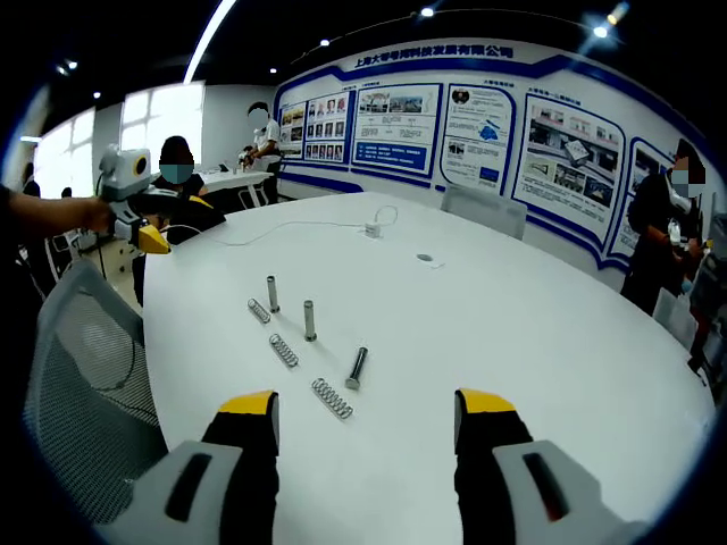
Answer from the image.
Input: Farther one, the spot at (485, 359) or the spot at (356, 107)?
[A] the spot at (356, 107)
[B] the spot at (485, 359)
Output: A
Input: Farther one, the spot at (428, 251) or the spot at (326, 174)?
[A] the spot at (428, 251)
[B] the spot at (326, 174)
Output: B
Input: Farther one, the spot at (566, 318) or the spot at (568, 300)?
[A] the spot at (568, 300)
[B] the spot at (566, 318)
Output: A
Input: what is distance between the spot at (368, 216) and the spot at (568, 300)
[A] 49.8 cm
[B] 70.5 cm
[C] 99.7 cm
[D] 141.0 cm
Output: B
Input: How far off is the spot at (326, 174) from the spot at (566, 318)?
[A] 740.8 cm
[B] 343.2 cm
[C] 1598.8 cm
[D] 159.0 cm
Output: B
